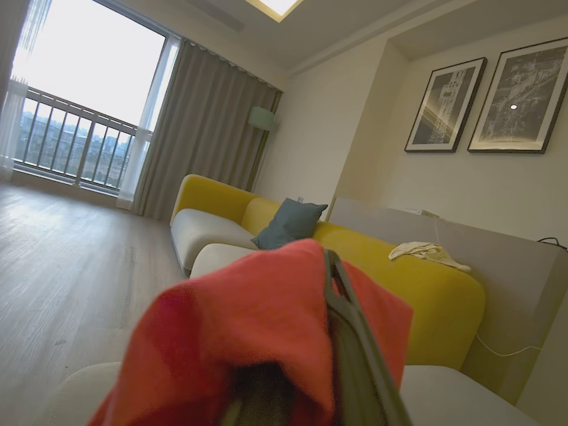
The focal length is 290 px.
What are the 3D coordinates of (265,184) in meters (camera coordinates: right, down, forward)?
(-0.220, -0.346, 3.644)

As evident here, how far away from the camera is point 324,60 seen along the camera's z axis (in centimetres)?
309.2

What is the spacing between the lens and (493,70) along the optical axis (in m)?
1.651

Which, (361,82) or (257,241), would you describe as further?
(361,82)

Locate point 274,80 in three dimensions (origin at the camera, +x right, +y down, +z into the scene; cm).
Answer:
(-11.7, -166.5, 373.0)

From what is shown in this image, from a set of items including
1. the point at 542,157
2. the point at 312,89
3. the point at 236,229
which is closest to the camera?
the point at 542,157

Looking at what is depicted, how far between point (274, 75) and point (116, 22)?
68.39 inches

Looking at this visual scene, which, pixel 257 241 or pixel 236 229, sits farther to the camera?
pixel 236 229

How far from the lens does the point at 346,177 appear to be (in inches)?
92.07

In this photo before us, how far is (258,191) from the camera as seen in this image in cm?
380.8

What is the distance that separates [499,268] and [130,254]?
216.1 cm

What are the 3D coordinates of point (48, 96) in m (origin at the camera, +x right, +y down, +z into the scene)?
(-2.306, -1.144, 3.032)

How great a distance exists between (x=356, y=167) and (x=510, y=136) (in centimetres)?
109.4

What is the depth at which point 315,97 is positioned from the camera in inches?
121.49

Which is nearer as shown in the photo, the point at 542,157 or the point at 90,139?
the point at 542,157

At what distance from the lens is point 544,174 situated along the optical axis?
4.206 ft

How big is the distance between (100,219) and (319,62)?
8.773ft

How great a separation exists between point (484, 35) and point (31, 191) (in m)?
3.911

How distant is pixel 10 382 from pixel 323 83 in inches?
120.28

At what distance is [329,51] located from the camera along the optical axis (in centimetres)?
293.9

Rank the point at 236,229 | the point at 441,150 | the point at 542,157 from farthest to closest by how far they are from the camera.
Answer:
1. the point at 236,229
2. the point at 441,150
3. the point at 542,157

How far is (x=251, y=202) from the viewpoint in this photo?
2.959 meters

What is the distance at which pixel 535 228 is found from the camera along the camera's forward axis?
126.3 centimetres
